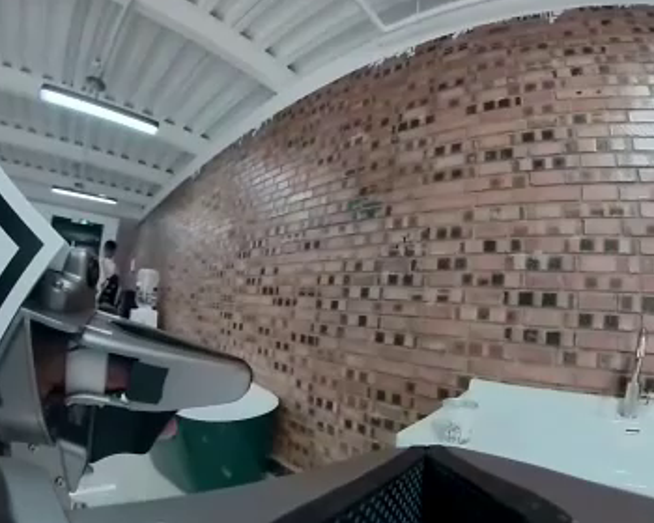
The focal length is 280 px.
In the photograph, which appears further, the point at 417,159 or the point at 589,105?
the point at 417,159

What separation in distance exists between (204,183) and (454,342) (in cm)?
299.0

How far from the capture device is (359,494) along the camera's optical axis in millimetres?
66

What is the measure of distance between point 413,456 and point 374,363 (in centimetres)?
110.0

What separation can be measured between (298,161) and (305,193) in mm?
281

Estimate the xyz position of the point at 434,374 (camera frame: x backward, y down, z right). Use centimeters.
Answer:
(-91.2, 41.1, 37.4)

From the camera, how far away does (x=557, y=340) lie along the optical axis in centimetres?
63.1

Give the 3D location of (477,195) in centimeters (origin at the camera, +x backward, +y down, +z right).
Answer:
(-93.5, -26.4, 53.4)

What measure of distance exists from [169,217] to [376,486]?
4.510 m

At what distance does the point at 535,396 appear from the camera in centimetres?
61.3

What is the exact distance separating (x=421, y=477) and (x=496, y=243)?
0.948 m

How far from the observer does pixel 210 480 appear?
121.8 centimetres

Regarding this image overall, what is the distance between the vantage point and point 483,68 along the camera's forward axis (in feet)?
3.408

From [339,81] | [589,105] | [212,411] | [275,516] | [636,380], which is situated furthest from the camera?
[339,81]

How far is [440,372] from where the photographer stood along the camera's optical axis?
897 millimetres

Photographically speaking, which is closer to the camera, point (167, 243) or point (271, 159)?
point (271, 159)

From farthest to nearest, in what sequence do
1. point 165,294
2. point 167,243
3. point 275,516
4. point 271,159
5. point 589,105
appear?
point 167,243 → point 165,294 → point 271,159 → point 589,105 → point 275,516

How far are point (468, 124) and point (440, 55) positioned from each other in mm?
530

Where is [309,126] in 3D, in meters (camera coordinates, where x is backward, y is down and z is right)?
(-1.848, -0.874, -0.146)

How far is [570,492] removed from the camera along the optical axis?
4.1 centimetres

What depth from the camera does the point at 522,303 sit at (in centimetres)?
73.9

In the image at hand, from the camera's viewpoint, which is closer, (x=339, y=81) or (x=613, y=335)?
(x=613, y=335)

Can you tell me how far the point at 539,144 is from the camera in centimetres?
79.9
